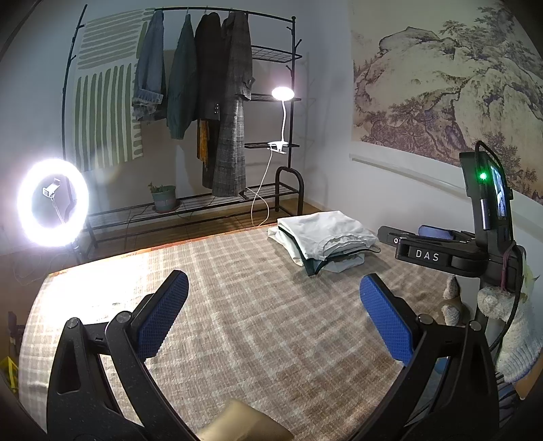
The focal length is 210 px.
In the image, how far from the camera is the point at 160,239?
115.9cm

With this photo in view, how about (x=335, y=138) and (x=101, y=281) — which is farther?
(x=335, y=138)

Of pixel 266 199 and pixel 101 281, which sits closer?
pixel 101 281

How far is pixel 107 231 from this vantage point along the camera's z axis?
1155 millimetres

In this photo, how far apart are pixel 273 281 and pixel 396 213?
949 millimetres

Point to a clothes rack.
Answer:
(226,10)

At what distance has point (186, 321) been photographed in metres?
0.33

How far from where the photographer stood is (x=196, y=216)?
1466 mm

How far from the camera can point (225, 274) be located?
47.6 centimetres

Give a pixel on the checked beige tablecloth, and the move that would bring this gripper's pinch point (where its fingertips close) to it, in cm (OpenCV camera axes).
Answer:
(258, 326), offset (-2.5, 16.6, 21.1)

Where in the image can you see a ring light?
(53, 202)

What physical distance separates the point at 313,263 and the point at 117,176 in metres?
1.39

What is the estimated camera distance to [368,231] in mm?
567

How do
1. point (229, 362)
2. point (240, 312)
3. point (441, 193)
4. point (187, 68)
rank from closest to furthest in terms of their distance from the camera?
point (229, 362) < point (240, 312) < point (187, 68) < point (441, 193)

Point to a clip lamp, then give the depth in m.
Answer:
(282, 93), 0.879 m

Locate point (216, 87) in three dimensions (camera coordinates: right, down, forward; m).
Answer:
(-0.248, -0.564, 0.775)

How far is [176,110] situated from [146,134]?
0.64 meters

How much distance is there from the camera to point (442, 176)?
0.74m

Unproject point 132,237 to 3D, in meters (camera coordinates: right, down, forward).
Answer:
(-0.910, 0.148, 1.136)

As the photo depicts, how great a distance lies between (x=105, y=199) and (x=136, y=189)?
25.7 cm

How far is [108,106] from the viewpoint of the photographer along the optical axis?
2.235 feet
